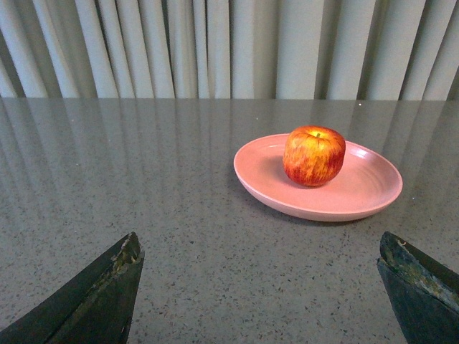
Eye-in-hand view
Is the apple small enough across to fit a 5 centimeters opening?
no
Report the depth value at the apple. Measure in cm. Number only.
30.7
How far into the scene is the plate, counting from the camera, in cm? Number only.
34.6
